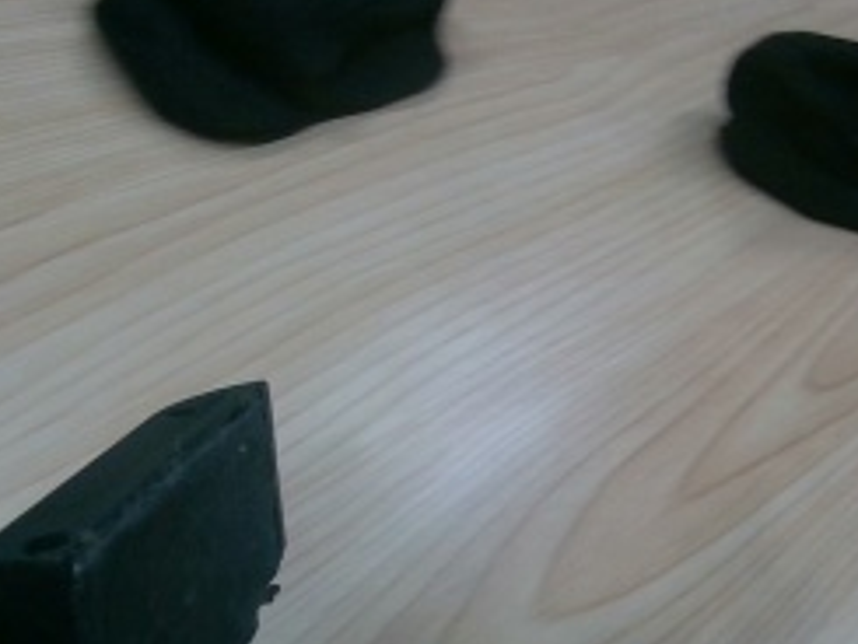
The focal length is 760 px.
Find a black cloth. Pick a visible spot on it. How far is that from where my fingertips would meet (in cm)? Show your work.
Where the fingertips would meet: pixel (615, 439), depth: about 11.2 cm
Black cloth: pixel (253, 54), depth: about 18.7 cm
Forward = object depth - fingertip depth = 18.7 - 11.2 = 7.5 cm
Right of the fingertips: about -8.3 cm
Down from the fingertips: about -9.1 cm
Distance = sqrt(forward^2 + right^2 + down^2) = sqrt(7.5^2 + (-8.3)^2 + (-9.1)^2) = 14.4 cm
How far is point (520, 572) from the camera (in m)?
0.13
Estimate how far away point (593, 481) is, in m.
0.15
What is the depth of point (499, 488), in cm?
14.0
